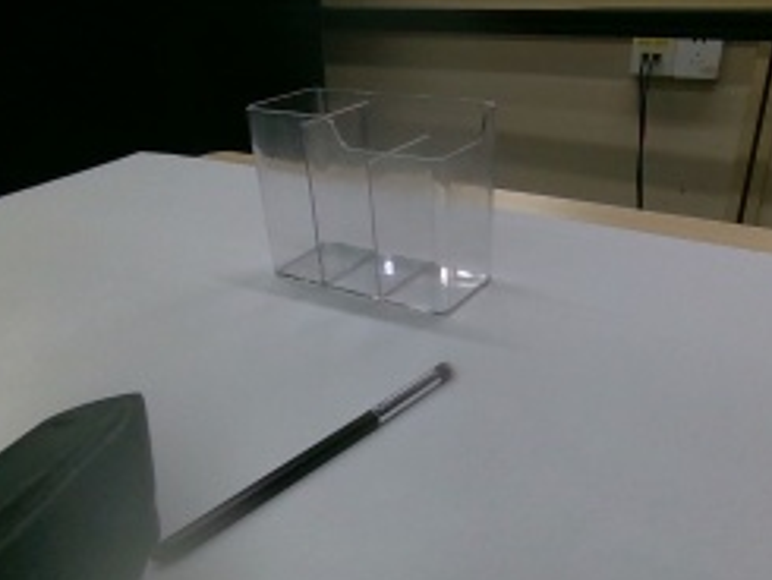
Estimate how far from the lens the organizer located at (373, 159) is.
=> 0.340 m
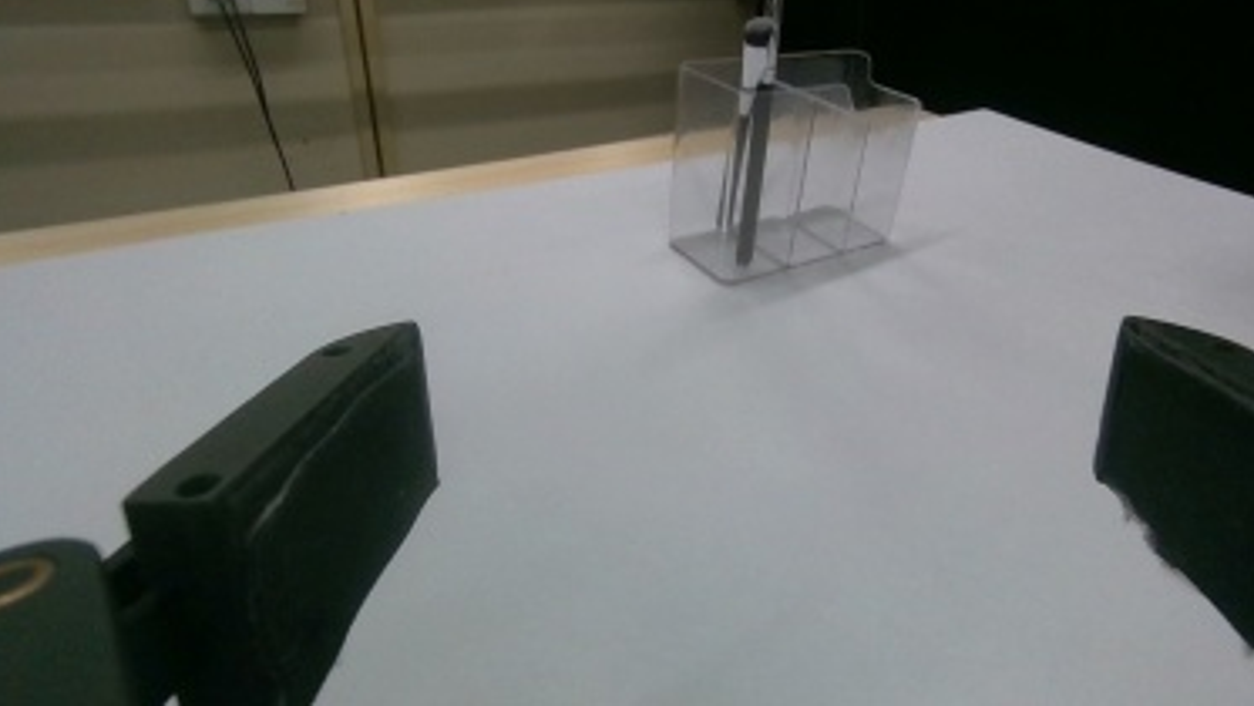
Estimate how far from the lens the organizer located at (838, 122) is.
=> 0.364 m
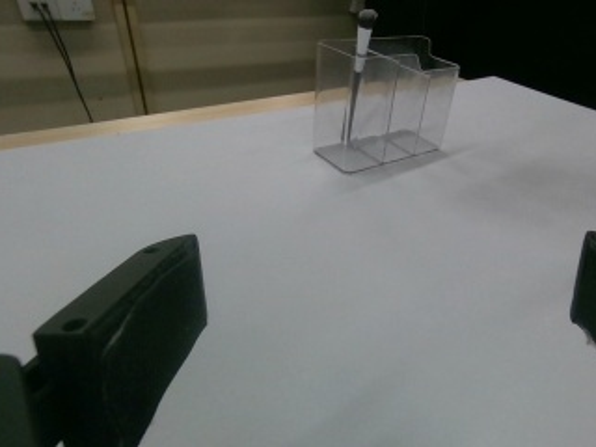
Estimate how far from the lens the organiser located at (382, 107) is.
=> 0.340 m
